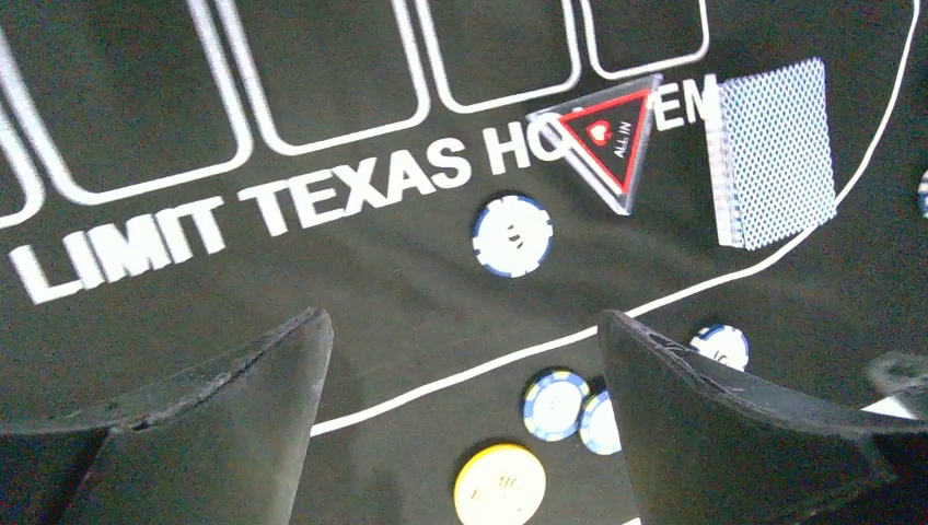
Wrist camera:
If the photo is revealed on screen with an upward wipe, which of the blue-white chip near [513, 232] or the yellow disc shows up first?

the yellow disc

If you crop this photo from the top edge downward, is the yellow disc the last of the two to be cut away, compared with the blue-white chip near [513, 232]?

yes

